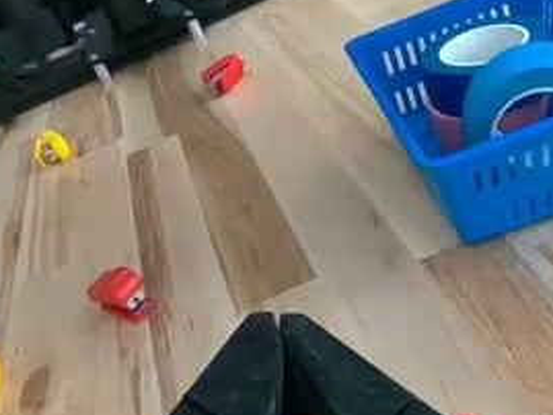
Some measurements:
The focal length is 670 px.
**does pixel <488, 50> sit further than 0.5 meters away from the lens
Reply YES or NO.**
NO.

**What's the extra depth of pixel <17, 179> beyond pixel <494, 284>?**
About 0.274 meters.

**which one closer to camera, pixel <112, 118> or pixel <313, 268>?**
Pixel <313, 268>.

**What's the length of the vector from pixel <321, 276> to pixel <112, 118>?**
About 0.340 meters.

